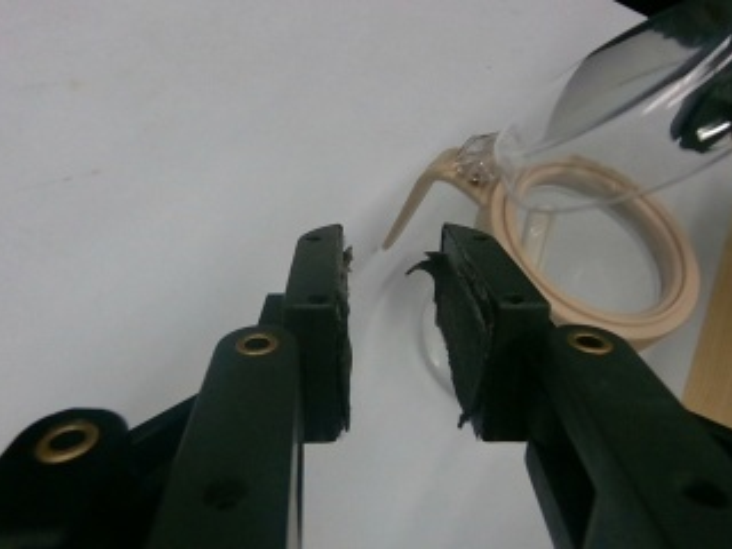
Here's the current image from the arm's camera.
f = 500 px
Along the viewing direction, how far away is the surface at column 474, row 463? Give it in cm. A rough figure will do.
Depth: 22 cm.
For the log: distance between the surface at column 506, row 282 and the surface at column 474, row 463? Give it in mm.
I get 162 mm.
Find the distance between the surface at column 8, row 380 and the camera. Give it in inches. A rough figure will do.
The surface at column 8, row 380 sits about 8 in away.
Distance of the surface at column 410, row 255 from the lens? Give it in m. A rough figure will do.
The surface at column 410, row 255 sits about 0.28 m away.
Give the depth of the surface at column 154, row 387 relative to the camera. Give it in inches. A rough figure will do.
Close to 8 in.
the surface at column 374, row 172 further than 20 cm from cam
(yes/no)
Yes
